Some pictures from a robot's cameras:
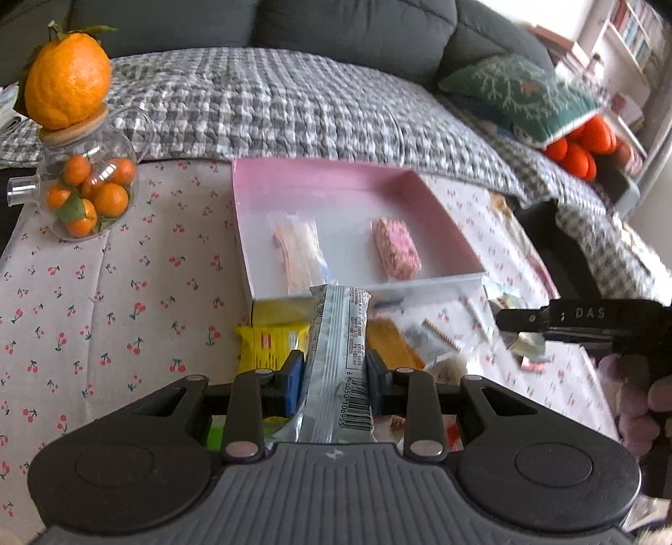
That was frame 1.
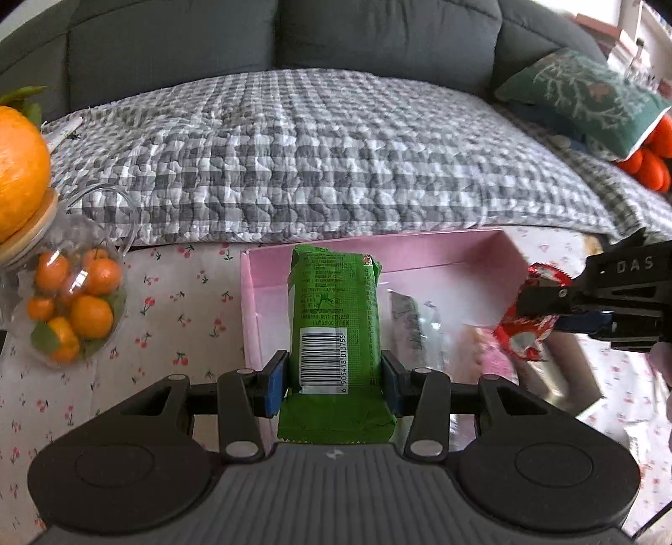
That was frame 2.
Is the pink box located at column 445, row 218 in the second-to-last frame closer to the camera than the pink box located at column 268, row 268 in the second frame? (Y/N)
N

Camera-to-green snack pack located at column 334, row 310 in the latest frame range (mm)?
132

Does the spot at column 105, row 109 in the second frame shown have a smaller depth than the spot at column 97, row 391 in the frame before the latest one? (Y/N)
N

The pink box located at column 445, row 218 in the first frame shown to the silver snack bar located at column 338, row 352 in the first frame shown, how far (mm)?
294

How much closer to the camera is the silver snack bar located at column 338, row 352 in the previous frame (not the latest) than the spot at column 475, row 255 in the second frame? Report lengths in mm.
165

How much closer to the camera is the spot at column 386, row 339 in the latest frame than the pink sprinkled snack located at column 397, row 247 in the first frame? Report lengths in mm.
80

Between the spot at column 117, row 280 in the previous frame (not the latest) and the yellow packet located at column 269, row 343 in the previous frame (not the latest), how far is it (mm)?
165

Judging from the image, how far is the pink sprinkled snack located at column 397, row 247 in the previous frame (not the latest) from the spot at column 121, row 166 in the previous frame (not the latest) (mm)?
317

